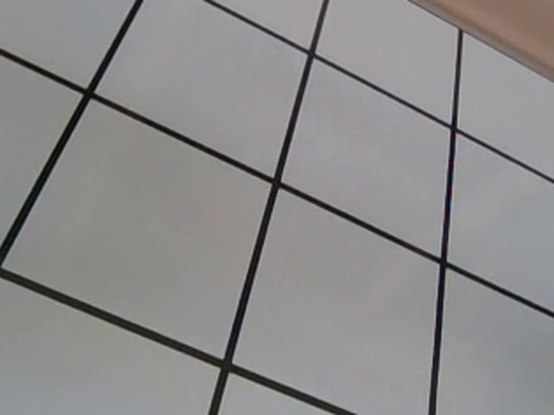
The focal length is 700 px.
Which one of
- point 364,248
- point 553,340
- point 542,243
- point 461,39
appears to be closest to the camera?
point 364,248

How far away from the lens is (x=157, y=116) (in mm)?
334

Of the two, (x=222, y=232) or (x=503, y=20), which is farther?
(x=503, y=20)

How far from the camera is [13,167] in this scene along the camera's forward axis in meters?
0.288

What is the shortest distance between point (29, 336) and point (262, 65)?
198 millimetres

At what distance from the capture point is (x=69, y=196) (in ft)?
0.961

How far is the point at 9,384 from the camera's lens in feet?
0.804

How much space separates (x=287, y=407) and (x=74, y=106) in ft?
0.538

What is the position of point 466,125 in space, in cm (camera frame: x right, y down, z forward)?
(11.8, -5.1, 43.5)

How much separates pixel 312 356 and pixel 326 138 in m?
0.125

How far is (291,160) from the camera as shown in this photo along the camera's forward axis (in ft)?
1.173

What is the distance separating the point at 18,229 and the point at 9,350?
0.050 meters

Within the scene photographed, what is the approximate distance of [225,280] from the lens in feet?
1.001

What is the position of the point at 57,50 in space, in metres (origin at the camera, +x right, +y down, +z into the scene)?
(-0.105, -0.075, 0.328)

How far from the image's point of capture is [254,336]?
0.977 ft

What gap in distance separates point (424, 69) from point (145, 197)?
222 millimetres

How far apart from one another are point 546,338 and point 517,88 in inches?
7.37

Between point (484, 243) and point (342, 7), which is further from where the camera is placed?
point (342, 7)

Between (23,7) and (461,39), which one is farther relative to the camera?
(461,39)

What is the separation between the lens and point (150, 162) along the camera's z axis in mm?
319

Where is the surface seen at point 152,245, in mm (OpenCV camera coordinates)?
(-54, 16, 298)

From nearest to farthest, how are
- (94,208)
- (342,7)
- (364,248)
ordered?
1. (94,208)
2. (364,248)
3. (342,7)

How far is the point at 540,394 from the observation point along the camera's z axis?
0.351m
